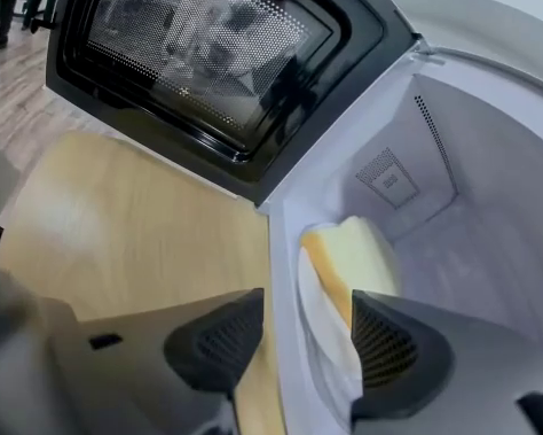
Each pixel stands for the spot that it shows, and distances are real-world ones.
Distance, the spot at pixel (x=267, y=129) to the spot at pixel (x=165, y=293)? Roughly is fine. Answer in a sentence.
From the spot at pixel (x=267, y=129) to the spot at pixel (x=165, y=293) it is 7 inches.
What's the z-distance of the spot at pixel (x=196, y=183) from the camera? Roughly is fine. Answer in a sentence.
As far as I can tell, the spot at pixel (x=196, y=183) is 8 inches from the camera.
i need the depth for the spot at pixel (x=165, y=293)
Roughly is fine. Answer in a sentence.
From where the picture was taken, the spot at pixel (x=165, y=293) is about 5 inches away.
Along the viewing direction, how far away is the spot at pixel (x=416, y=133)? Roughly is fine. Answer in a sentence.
The spot at pixel (x=416, y=133) is at a depth of 5 inches.
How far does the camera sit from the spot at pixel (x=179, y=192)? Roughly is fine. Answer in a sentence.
The range from the camera to the spot at pixel (x=179, y=192) is 7 inches.
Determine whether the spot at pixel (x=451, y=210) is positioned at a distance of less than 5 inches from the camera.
No
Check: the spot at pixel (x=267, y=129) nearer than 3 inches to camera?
No
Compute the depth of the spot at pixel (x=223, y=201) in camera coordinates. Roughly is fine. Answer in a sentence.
The photo places the spot at pixel (x=223, y=201) at a depth of 8 inches.
